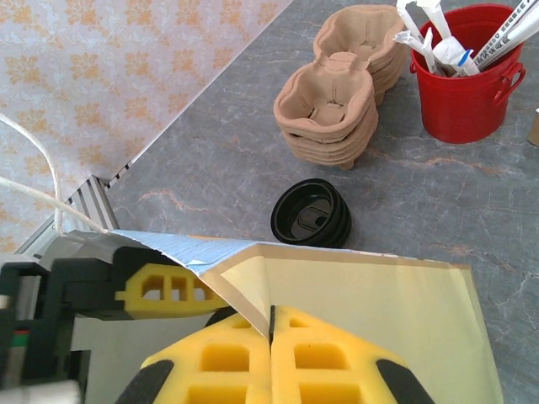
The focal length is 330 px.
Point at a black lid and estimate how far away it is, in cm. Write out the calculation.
Position in the image: (312, 216)
Opposite edges: (273, 209), (350, 215)
Size in the image = √((350 - 273)² + (215 - 209)²) = 77 px
Real size ≈ 9.4 cm
Depth = focal length × real size / size in the image = 330 × 9.4 / 77 = 40.3 cm
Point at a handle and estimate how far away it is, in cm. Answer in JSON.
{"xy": [517, 69], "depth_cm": 30.3}
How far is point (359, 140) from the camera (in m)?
0.375
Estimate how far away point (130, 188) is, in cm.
65.5
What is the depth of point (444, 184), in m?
0.384
